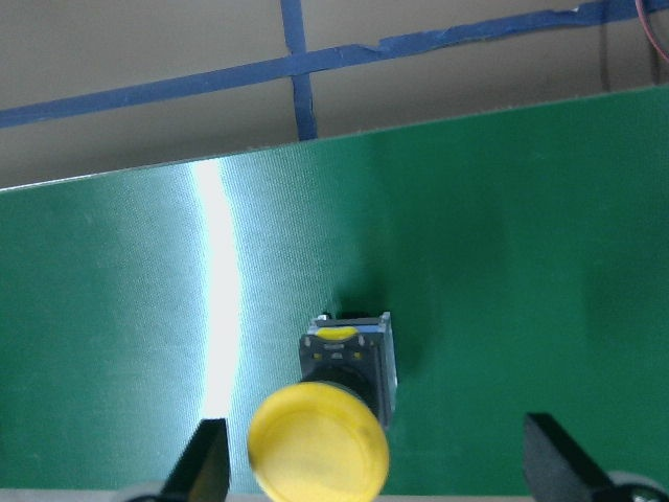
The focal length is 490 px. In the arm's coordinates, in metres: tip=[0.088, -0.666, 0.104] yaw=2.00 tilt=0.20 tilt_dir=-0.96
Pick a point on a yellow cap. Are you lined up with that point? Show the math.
Yellow cap: pixel (319, 445)
Going straight down, the gripper lands at: (372, 426)
Gap right in the image: about -0.011 m
Gap up in the image: about 0.006 m, ignoring height (the point only appears below the landing spot because of the viewpoint)
Image right, in the arm's axes = (cos(yaw), sin(yaw)) = (cos(2.00), sin(2.00)) = (-0.416, 0.909)
Image up, in the arm's axes = (-sin(yaw), cos(yaw)) = (-0.909, -0.416)
Move = gap right * image right + gap up * image up = -0.011 * (-0.416, 0.909) + 0.006 * (-0.909, -0.416) = (-0.001, -0.012) m
Goal = tip + move = (0.088, -0.666) + (-0.001, -0.012) = (0.087, -0.678) m
Length of the move = sqrt((-0.001)^2 + (-0.012)^2) = 0.012 m
Lined up (within 0.02 m)? 0.012 < 0.02, so yes
